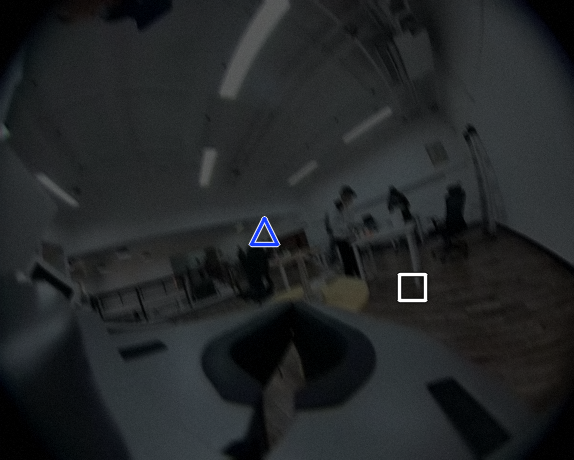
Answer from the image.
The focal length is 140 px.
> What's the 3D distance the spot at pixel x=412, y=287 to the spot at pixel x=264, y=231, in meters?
About 5.73 meters apart.
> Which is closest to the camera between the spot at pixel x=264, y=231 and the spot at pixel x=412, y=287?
The spot at pixel x=412, y=287 is closer.
